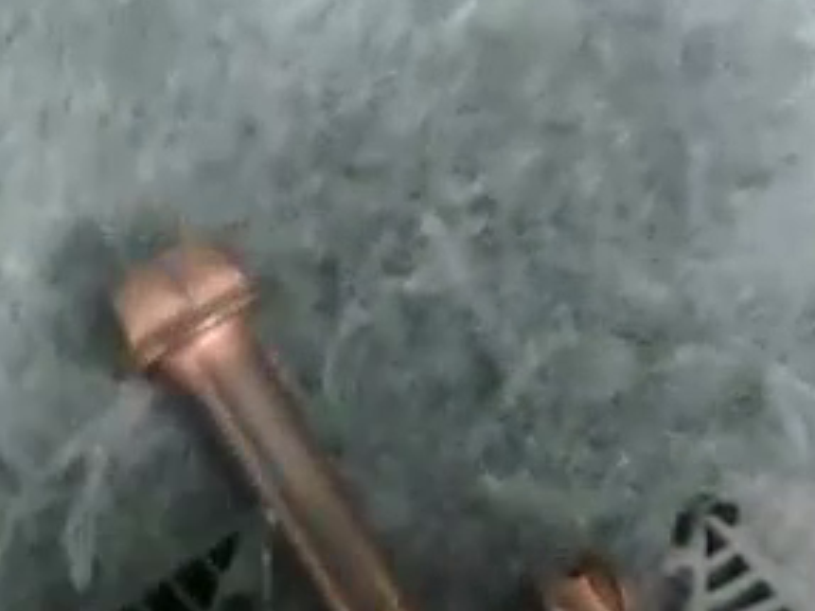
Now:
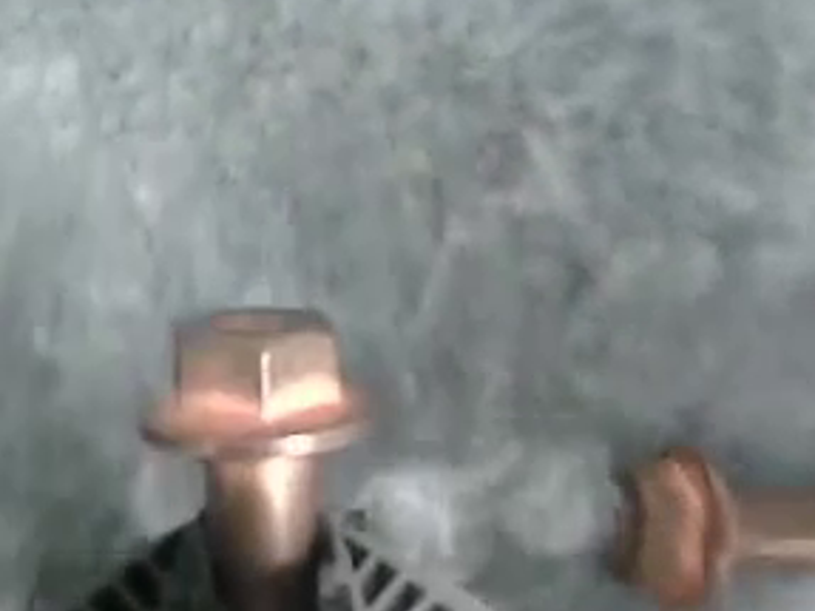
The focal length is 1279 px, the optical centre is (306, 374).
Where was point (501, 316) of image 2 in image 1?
[398, 411]
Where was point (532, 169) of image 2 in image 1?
[431, 254]
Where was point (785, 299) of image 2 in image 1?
[703, 402]
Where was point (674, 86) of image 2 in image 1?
[583, 175]
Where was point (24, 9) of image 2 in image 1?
out of view
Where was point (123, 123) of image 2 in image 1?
out of view
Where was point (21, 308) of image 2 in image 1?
out of view
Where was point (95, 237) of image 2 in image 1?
out of view
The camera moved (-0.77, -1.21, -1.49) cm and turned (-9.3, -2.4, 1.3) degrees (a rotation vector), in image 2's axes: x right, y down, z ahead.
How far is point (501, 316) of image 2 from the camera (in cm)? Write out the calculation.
In image 1: (398, 411)
Lens distortion: small
With the camera's turn undone = (398, 411) rotated by (9.3, 2.4, -1.3) degrees = (452, 199)
Parallax in y = 199 - 316 = -117 px
Pixels from centre = 199 - 374 = -175 px
Depth = (focal length * move down - pixels from centre * move ahead) / parallax = (1279 * (-1.21) - (-175) * (-1.49)) / (-117) = (-1547.59 - 260.75) / (-117) = -1808.34 / (-117) = 15.5 cm
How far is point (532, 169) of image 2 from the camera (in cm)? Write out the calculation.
In image 1: (431, 254)
Lens distortion: small
With the camera's turn undone = (431, 254) rotated by (9.3, 2.4, -1.3) degrees = (485, 35)
Parallax in y = 35 - 169 = -134 px
Pixels from centre = 35 - 374 = -339 px
Depth = (focal length * move down - pixels from centre * move ahead) / parallax = (1279 * (-1.21) - (-339) * (-1.49)) / (-134) = (-1547.59 - 505.11) / (-134) = -2052.7 / (-134) = 15.3 cm
